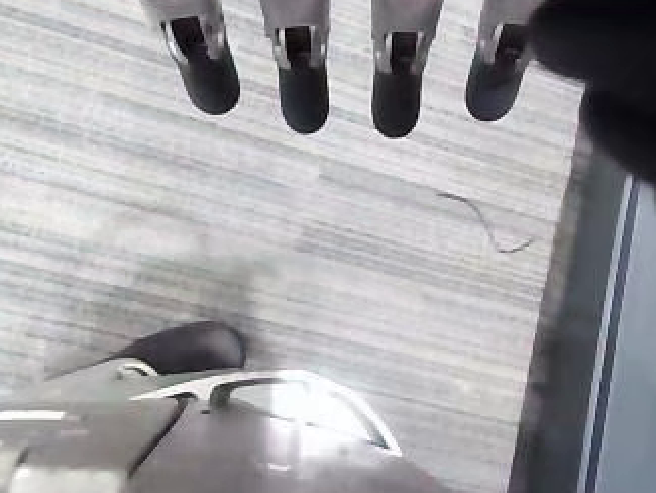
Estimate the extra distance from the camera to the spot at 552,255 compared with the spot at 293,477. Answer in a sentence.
The camera's distance to the spot at 552,255 is greater than its distance to the spot at 293,477 by 49.6 centimetres.
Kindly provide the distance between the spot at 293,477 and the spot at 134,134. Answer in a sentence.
A straight line from the spot at 293,477 to the spot at 134,134 would be 51.8 centimetres long.
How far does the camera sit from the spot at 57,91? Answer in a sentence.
Looking through the camera, the spot at 57,91 is about 59.0 centimetres away.
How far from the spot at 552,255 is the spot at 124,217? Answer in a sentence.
distance from the spot at 124,217 to the spot at 552,255 is roughly 42.5 centimetres
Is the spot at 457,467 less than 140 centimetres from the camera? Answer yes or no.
yes
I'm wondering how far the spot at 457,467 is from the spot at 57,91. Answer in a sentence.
The 3D distance between the spot at 57,91 and the spot at 457,467 comes to 51.5 centimetres.
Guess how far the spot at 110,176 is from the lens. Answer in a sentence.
From the lens, the spot at 110,176 is about 58.5 centimetres away.
